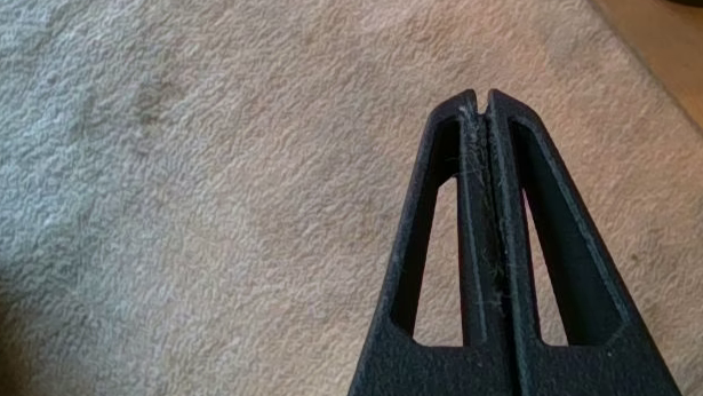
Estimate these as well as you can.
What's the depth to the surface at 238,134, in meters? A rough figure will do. The surface at 238,134 sits about 0.69 m away.
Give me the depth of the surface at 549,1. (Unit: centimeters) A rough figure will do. Somewhere near 68 cm.
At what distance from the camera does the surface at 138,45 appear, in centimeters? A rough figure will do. It's 70 cm away.
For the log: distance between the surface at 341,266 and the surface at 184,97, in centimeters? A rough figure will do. approx 21 cm
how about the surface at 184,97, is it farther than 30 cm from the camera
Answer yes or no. Yes.
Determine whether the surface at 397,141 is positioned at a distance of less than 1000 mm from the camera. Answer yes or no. Yes.
